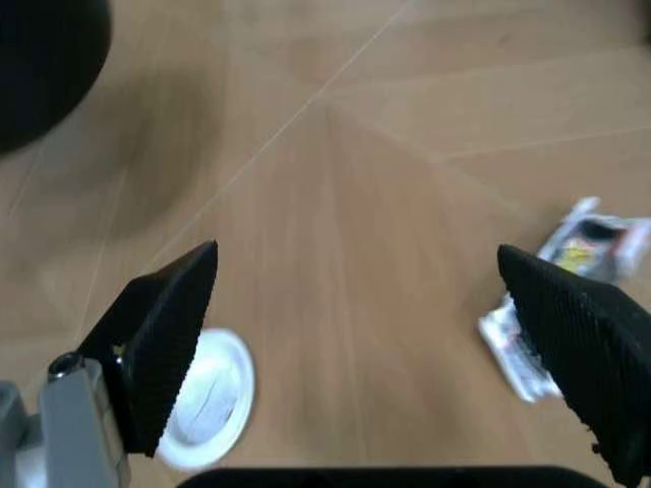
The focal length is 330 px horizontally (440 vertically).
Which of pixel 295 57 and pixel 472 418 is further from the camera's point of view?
pixel 295 57

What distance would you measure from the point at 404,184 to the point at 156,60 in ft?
1.531

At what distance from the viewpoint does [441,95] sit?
0.474 metres

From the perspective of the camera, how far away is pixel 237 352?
30.9 centimetres

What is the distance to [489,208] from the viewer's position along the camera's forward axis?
0.376 metres

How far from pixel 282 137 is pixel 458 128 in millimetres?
241

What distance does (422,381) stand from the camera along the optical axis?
0.295 m

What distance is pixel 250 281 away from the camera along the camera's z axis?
0.355 metres

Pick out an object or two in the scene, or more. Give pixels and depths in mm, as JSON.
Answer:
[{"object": "white disc", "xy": [209, 397], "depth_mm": 295}, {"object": "black-white wrapper", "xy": [602, 252], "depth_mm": 309}]

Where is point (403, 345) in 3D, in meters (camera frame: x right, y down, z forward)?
(0.078, 0.070, 0.311)

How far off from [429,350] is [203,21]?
60.2 centimetres

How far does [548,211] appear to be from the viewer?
36.8cm

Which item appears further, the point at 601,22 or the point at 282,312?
the point at 601,22

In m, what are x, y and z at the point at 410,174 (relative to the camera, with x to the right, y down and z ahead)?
(0.111, -0.068, 0.409)

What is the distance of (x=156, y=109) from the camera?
1.657 ft

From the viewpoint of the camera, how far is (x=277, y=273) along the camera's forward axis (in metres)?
0.356

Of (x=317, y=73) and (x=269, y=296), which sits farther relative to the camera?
(x=317, y=73)

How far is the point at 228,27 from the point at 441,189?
0.459 meters
